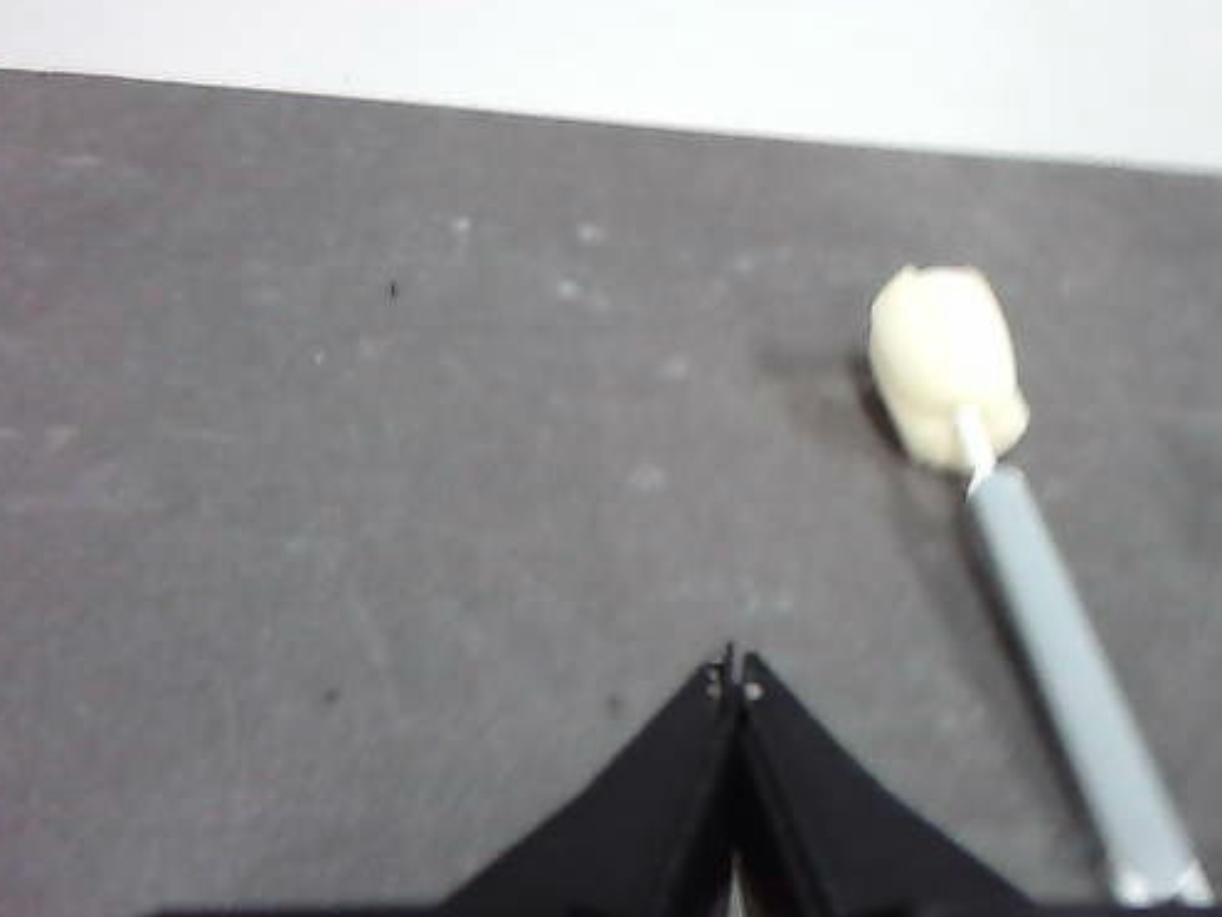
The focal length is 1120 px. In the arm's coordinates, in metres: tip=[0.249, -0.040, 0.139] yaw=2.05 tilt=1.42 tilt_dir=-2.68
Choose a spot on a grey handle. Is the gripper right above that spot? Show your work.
Grey handle: at (1154, 868)
Going straight down, the gripper lands: below the picture
Gap right in the picture ≈ 0.121 m
Gap up in the picture ≈ 0.087 m
Picture right, in the arm's axes = (cos(yaw), sin(yaw)) = (cos(2.05), sin(2.05)) = (-0.461, 0.887)
Picture up, in the arm's axes = (-sin(yaw), cos(yaw)) = (-0.887, -0.461)
Move = gap right * picture right + gap up * picture up = 0.121 * (-0.461, 0.887) + 0.087 * (-0.887, -0.461) = (-0.133, 0.067) m
New position = tip + move = (0.249, -0.040) + (-0.133, 0.067) = (0.116, 0.027) m
Distance to move = sqrt((-0.133)^2 + 0.067^2) = 0.149 m
Lined up (within 0.02 m)? 0.149 >= 0.02, so no
